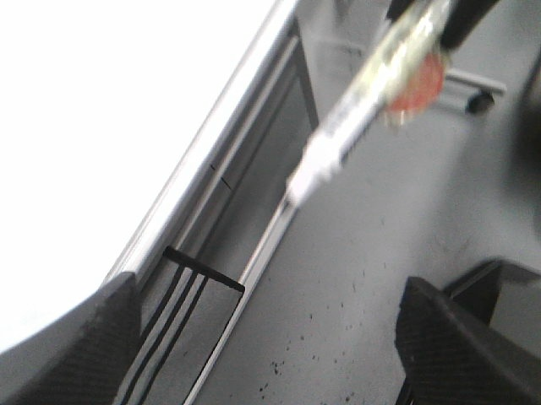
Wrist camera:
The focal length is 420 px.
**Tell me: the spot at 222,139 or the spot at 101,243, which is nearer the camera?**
The spot at 101,243.

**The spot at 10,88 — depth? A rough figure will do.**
26 centimetres.

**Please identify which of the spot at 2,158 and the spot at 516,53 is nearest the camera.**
The spot at 2,158.

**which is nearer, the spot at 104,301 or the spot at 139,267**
The spot at 104,301.

